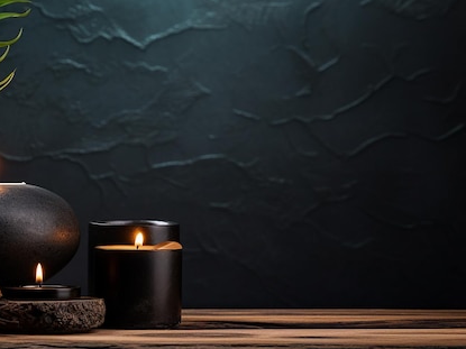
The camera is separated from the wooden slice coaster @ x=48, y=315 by 106.1 centimeters.
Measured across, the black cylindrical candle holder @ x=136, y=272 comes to 7.8 centimeters.
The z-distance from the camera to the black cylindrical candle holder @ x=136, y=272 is 110.4 centimeters.
